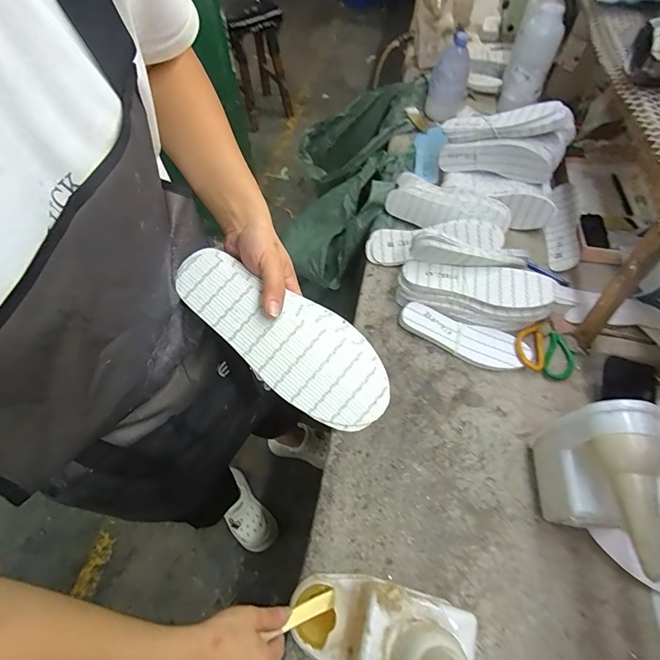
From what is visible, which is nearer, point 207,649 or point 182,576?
point 207,649

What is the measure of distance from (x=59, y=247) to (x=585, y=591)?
69.5 centimetres

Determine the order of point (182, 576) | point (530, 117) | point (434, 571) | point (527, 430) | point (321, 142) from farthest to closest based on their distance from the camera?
point (321, 142), point (182, 576), point (530, 117), point (527, 430), point (434, 571)

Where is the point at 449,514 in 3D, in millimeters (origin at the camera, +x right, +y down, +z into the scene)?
(174, 268, 564)

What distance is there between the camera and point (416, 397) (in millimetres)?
659

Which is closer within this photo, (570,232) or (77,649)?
(77,649)

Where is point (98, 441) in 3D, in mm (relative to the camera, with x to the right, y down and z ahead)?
(-230, 111, 386)

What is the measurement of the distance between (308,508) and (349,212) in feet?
2.872

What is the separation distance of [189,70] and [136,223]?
21.3 cm

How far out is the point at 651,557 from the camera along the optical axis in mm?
387

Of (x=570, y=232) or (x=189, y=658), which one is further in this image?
(x=570, y=232)

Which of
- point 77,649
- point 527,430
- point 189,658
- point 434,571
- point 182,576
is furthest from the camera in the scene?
point 182,576

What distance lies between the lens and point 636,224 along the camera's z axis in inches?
33.06

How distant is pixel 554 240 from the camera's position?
811 mm

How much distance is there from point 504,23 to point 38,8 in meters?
1.595

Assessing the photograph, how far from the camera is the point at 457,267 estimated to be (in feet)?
2.345

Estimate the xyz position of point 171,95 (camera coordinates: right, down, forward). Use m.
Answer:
(-0.157, -0.232, 0.382)

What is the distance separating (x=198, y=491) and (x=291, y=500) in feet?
1.979

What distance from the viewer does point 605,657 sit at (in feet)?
1.561

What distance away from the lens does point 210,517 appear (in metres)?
0.895

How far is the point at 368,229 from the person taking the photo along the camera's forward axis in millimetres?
898

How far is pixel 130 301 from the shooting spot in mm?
297

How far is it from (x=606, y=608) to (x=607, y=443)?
24.5cm
